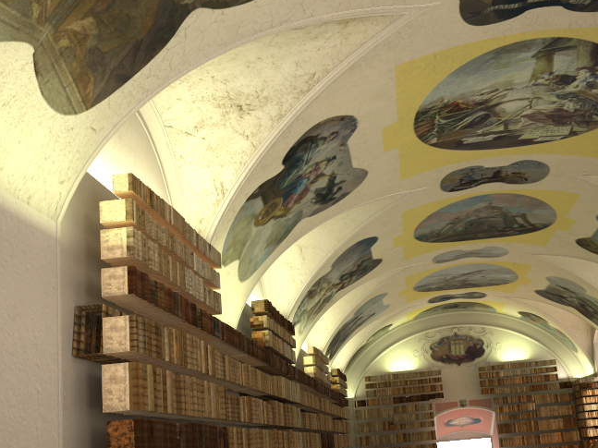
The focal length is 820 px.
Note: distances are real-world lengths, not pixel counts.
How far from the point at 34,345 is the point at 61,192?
1.54m

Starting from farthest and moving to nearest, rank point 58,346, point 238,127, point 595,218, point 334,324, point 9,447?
1. point 334,324
2. point 595,218
3. point 238,127
4. point 58,346
5. point 9,447

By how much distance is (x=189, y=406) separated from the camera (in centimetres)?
966

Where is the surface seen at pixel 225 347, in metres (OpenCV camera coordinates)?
(-1.14, 1.92, 12.68)

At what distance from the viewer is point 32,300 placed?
7.20m

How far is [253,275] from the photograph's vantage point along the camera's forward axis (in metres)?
15.5

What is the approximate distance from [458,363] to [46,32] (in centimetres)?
3189

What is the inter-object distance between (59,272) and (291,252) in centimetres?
1169

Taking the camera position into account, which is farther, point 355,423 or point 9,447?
point 355,423

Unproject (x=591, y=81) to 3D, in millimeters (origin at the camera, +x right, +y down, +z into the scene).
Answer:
(4837, -2353, 13399)

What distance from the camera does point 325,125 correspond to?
41.8ft

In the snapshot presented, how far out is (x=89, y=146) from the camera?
320 inches

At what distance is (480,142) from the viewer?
1602cm

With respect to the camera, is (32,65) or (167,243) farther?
(167,243)

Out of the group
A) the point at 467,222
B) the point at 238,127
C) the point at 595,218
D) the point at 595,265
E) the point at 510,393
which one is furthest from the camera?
the point at 510,393

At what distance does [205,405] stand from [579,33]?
7.48 m

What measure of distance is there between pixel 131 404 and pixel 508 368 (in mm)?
29656

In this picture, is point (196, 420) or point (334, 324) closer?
point (196, 420)

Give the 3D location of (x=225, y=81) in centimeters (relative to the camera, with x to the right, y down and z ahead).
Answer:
(-96, -189, 1114)

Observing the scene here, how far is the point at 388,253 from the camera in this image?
74.9ft

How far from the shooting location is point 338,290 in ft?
76.1

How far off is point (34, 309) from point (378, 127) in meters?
7.96

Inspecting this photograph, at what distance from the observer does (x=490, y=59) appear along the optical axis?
12536mm
